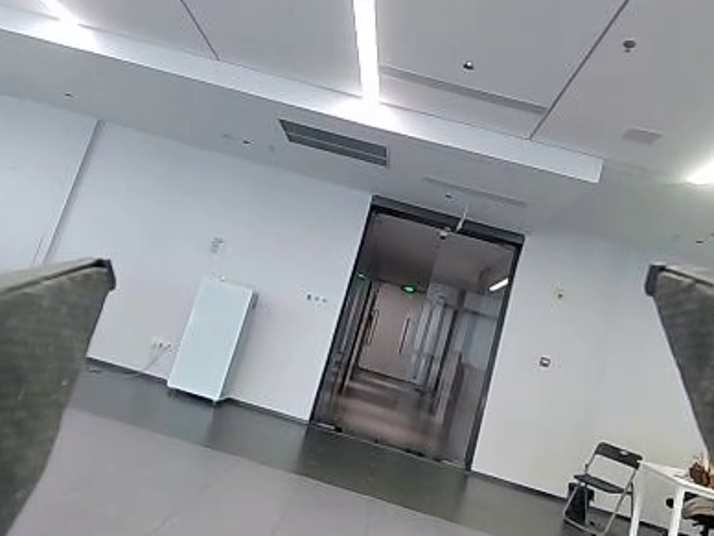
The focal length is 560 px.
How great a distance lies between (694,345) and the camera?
3.11 inches

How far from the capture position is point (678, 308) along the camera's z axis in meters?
0.083

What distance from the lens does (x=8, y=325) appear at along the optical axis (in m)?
0.071

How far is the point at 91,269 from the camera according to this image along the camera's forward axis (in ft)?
0.297

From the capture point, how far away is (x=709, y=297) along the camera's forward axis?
0.075m

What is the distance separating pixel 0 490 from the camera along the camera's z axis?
7.1 cm
